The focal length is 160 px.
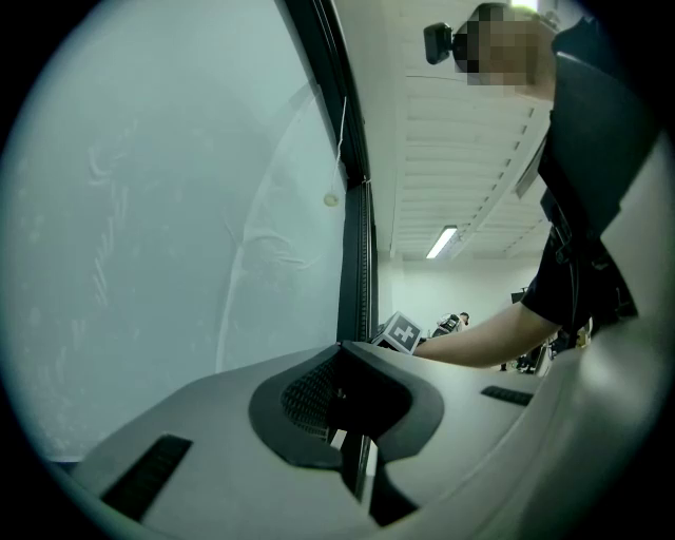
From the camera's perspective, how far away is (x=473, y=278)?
309.8 cm

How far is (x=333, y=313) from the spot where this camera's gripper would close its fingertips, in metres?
0.327

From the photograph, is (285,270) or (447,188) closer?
(285,270)

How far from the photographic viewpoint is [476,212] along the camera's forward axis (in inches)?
78.88

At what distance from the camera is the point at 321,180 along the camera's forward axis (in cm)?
34.7

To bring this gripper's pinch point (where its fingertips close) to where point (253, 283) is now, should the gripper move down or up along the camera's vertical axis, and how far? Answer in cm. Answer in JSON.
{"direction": "up", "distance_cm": 3.9}

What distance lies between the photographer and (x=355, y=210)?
1.925 ft

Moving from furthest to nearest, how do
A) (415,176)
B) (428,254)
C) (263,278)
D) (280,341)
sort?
(428,254)
(415,176)
(280,341)
(263,278)

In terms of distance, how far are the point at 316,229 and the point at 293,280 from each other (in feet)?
0.445

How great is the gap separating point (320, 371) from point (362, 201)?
621mm

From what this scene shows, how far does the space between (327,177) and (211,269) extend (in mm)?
383

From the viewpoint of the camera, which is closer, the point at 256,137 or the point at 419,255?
the point at 256,137

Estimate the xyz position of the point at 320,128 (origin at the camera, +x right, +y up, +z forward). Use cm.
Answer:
(-4.9, 36.9, 33.3)

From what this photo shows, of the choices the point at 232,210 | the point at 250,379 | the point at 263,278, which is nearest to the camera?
the point at 250,379

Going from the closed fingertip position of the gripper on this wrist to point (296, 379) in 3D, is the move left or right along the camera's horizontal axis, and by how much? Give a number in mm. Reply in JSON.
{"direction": "left", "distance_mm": 27}

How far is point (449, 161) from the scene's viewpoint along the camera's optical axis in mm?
1390

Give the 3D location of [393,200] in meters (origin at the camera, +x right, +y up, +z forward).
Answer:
(0.737, 0.920, 1.981)

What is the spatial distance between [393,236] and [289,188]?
8.998 feet

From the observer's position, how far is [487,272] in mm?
3101

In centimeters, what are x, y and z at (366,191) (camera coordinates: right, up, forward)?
(11.5, 32.7, 62.4)

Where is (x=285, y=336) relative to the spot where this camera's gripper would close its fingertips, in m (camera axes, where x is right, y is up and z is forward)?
(-0.083, -0.041, 0.095)

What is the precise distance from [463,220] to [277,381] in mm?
3154

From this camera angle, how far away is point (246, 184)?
0.139 m

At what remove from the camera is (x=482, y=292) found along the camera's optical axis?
2.976 m

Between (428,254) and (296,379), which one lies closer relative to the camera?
(296,379)

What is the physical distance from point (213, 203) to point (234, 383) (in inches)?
5.13

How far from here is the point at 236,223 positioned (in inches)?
5.18
